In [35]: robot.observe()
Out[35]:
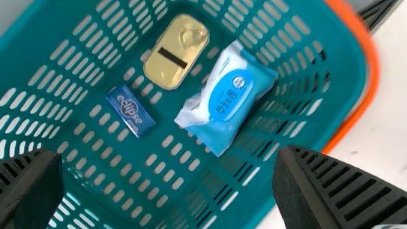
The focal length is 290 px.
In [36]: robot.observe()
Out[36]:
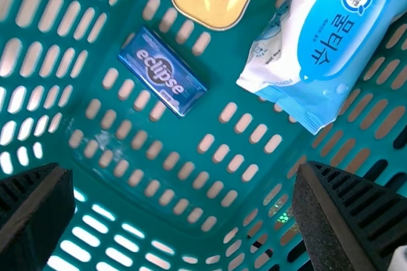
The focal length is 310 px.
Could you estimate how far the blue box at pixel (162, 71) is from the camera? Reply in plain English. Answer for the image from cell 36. The blue box at pixel (162, 71) has a depth from the camera of 26.3 centimetres.
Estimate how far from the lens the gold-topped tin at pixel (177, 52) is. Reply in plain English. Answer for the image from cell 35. The camera is separated from the gold-topped tin at pixel (177, 52) by 39.6 centimetres.
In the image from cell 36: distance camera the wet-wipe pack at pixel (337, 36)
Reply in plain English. Relative to the camera, the wet-wipe pack at pixel (337, 36) sits at a depth of 21.6 centimetres.
